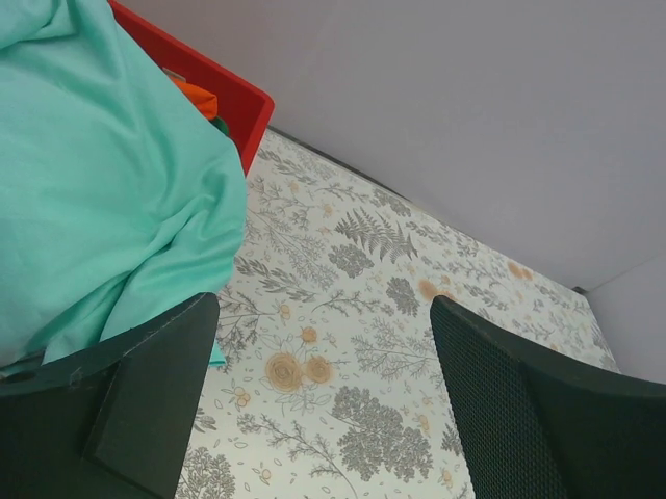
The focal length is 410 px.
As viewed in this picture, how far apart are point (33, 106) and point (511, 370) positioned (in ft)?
1.009

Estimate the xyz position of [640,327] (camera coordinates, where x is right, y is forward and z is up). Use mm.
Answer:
(647, 825, -153)

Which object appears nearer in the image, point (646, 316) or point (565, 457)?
point (565, 457)

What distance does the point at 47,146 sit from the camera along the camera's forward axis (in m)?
0.251

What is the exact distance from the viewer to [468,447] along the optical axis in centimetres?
10.8

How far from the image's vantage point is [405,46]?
0.548 m

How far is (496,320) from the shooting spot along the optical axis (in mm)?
660

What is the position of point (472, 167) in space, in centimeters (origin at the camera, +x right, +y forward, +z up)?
(25.3, 69.4, 14.6)

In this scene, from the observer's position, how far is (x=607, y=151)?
25.91 inches

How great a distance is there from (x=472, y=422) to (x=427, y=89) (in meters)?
0.576

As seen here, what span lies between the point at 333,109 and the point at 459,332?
22.24 inches

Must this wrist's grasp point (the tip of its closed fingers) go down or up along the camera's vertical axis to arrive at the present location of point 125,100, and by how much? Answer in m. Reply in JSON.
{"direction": "up", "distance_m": 0.130}

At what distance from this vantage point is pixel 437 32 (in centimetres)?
53.4

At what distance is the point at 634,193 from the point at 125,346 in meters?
0.879

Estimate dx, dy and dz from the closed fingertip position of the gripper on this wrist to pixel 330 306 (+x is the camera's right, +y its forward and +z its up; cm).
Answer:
(0.8, 33.4, -4.4)

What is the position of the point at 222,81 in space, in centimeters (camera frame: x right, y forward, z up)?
(-12.6, 49.7, 21.0)

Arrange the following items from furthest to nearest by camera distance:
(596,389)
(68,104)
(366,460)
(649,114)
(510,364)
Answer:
(649,114)
(366,460)
(68,104)
(510,364)
(596,389)

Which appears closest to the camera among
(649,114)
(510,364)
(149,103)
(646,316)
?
(510,364)

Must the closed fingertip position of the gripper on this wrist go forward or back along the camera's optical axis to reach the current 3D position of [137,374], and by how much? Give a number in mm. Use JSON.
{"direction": "back", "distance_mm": 61}

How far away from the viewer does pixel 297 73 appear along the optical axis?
583 millimetres

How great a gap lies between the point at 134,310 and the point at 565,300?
2.818ft

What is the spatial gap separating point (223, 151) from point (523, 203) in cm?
59.8

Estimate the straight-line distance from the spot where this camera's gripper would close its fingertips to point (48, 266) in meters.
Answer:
0.184

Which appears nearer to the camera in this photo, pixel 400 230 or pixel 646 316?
pixel 400 230

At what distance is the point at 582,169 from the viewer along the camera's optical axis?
2.253 feet

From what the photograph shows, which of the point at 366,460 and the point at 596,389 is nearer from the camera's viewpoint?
the point at 596,389

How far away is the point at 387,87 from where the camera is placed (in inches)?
23.42
